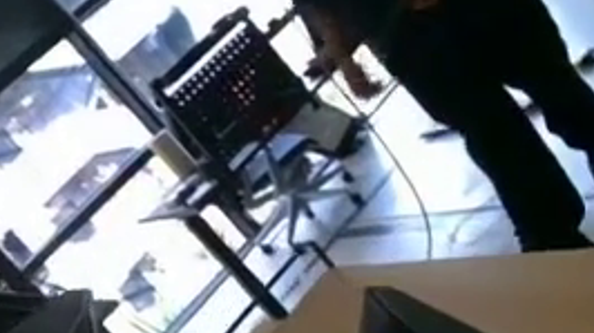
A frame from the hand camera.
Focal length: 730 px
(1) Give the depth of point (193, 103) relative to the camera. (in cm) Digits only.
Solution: 256.9
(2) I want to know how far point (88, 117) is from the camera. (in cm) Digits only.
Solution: 363.3
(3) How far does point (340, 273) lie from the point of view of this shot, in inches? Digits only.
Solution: 25.3
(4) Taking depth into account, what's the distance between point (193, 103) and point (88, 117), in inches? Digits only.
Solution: 50.3
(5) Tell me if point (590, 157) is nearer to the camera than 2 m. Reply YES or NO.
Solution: NO.
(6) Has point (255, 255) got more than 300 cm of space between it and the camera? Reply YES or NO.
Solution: YES.
